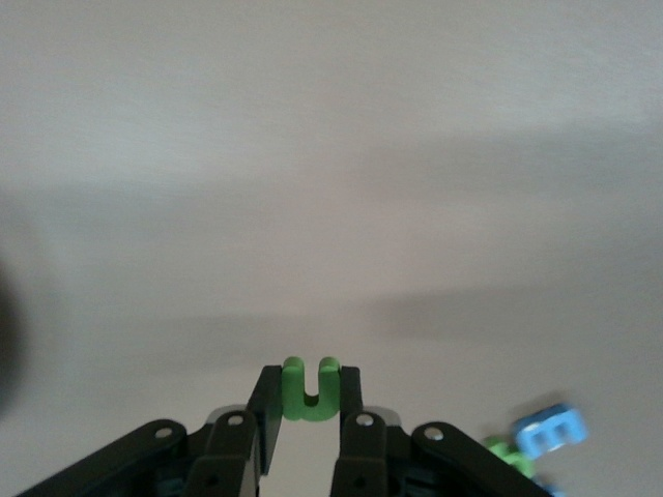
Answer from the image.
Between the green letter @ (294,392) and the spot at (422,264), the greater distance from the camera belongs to the spot at (422,264).
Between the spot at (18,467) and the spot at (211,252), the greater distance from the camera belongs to the spot at (18,467).
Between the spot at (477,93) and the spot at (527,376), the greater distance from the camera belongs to the spot at (527,376).
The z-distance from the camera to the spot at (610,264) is 22 centimeters.
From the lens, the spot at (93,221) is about 23 centimeters away.
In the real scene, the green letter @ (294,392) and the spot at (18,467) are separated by 25 centimeters, point to point.
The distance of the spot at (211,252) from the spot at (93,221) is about 7 centimeters.
